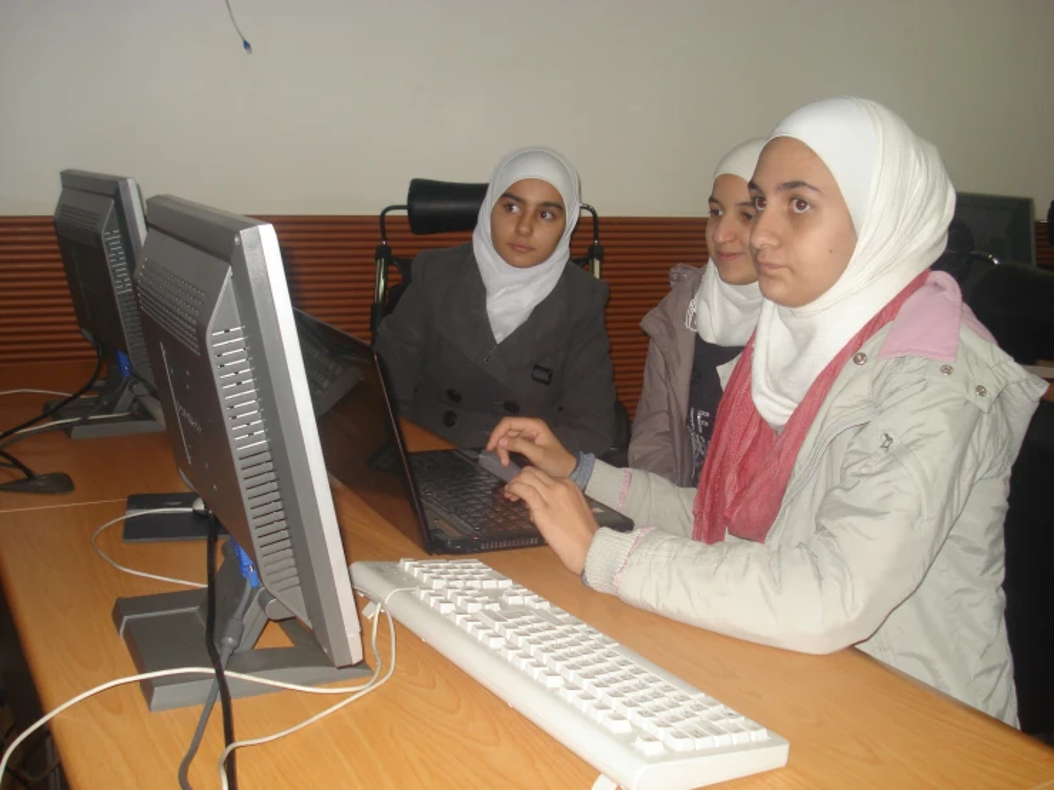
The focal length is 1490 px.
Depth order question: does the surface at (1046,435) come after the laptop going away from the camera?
Yes.
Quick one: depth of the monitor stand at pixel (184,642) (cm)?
113 centimeters.
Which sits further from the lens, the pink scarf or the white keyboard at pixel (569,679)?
The pink scarf.
